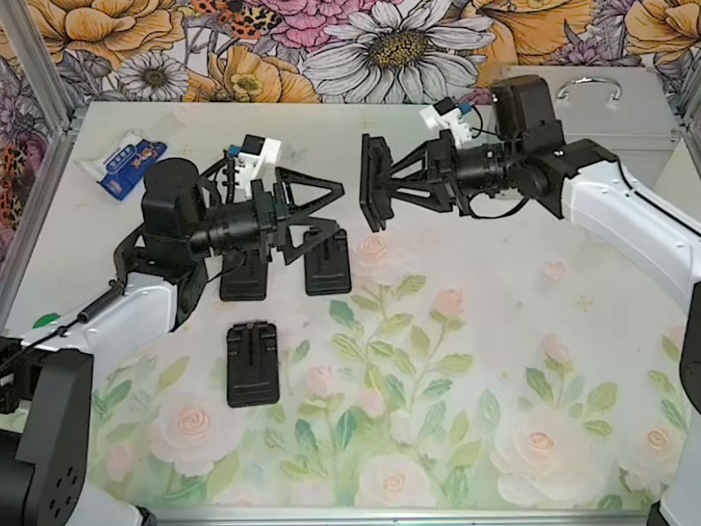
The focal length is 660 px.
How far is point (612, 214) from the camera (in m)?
0.61
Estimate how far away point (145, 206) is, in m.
0.67
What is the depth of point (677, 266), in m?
0.55
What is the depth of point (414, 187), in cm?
79.1
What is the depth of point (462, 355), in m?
0.94
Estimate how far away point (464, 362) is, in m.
0.93
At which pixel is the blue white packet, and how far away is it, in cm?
(124, 174), 112.3 cm
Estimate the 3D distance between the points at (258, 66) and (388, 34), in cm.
24.5
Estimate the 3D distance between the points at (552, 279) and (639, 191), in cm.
43.0
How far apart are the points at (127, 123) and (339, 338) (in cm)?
59.1
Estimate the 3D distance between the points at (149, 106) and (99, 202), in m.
0.24
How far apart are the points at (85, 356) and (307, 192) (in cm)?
65.8
